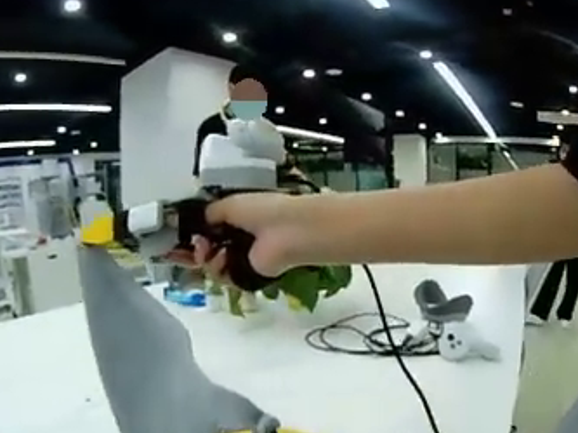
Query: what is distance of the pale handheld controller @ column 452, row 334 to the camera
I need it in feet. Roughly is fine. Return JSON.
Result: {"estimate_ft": 2}
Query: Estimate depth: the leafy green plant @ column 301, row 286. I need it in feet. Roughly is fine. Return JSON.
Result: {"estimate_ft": 3}
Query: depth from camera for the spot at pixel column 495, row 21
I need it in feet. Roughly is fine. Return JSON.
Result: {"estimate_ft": 10}
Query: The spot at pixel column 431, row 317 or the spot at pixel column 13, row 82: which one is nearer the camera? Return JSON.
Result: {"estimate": "spot at pixel column 431, row 317"}
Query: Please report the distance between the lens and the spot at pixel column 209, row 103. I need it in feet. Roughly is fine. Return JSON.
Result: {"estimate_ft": 12}
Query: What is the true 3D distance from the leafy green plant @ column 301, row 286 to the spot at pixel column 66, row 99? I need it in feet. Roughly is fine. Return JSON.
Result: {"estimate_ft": 17}
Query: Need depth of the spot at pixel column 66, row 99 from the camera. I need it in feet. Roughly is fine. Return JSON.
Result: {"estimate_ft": 14}
